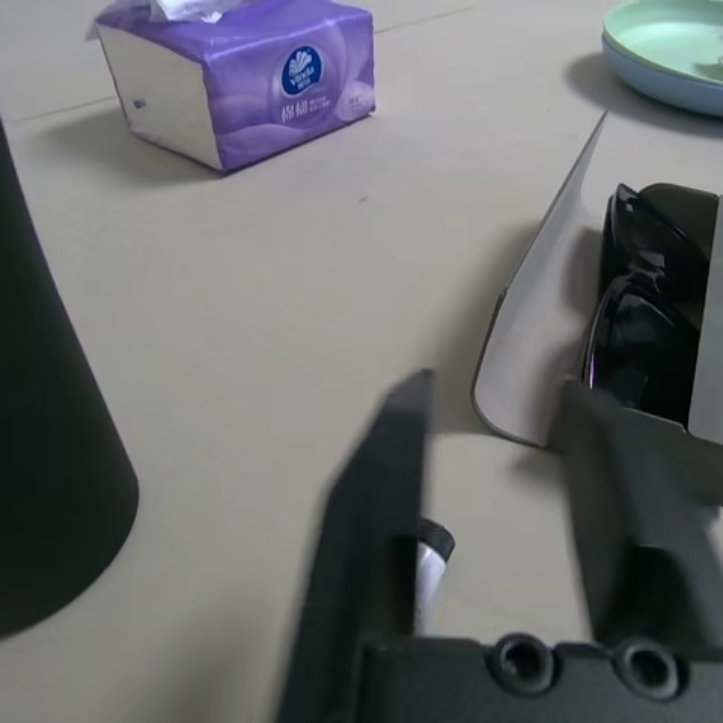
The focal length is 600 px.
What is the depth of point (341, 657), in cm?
6.5
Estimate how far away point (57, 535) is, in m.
0.14
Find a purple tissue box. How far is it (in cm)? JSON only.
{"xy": [228, 94], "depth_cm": 29.2}
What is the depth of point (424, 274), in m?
0.26
